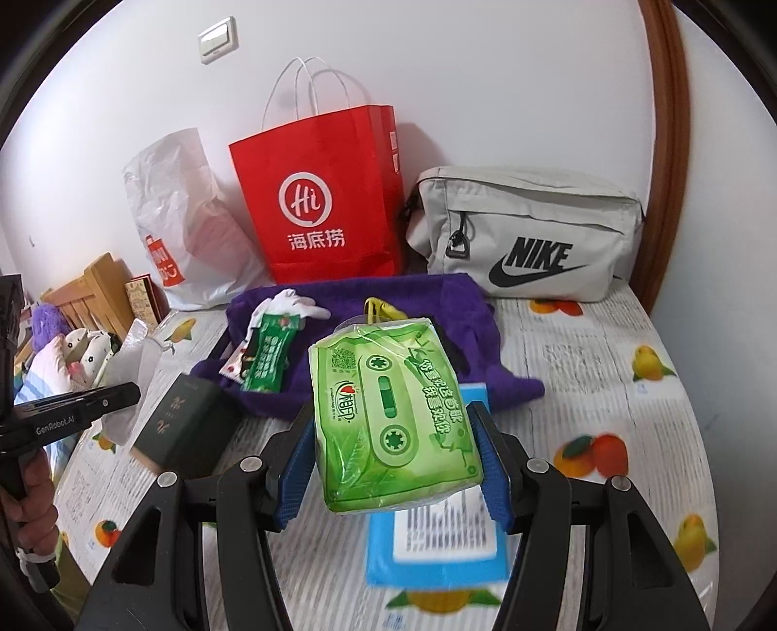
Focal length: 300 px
### If the robot must leave behind whichever item appears nearer the bottom of the photo, which of the green tissue pack at (395, 439) or the blue tissue pack at (449, 544) does it take?
Options: the blue tissue pack | the green tissue pack
the green tissue pack

### Subtracting the camera distance of the green tissue pack at (395, 439) from that of the blue tissue pack at (449, 544), is the result positive or negative?
Options: positive | negative
positive

